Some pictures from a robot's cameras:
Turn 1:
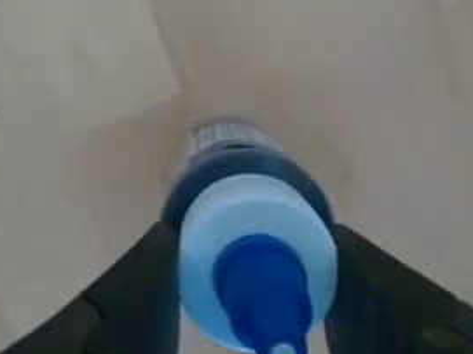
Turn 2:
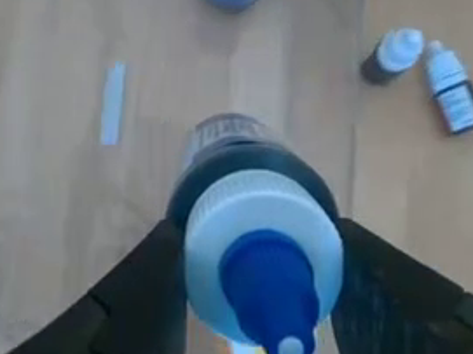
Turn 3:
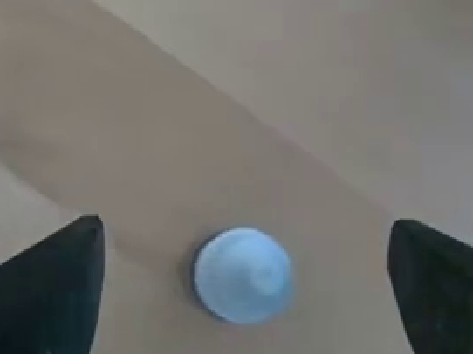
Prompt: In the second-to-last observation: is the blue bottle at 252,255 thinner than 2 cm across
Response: no

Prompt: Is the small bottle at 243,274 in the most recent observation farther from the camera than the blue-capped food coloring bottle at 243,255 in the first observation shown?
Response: yes

